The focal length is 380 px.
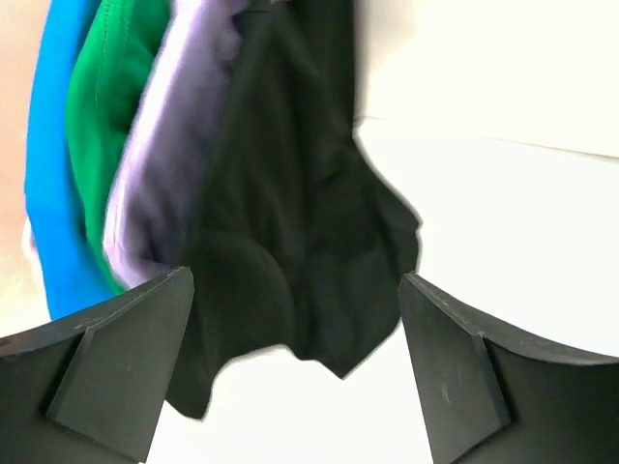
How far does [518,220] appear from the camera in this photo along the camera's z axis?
671 millimetres

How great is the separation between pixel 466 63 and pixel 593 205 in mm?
389

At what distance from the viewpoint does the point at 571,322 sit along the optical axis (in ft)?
2.03

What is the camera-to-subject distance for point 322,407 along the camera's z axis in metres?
0.54

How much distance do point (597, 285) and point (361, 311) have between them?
42.4 cm

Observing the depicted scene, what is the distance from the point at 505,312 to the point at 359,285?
0.25 metres

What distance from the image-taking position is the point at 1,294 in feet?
1.28

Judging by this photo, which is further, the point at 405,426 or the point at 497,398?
the point at 405,426

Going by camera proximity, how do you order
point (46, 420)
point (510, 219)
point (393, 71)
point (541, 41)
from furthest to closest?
point (510, 219), point (393, 71), point (541, 41), point (46, 420)

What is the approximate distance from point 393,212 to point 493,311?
8.99 inches

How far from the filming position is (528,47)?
0.50m

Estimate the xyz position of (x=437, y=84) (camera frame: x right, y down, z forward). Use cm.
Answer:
(20.0, -23.6, 58.9)

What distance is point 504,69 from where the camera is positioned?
1.791 ft

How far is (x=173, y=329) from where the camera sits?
0.432 feet

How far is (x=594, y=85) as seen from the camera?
560 mm

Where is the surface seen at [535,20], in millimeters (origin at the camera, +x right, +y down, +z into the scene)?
(279, -266, 465)

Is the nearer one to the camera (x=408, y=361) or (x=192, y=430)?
(x=192, y=430)
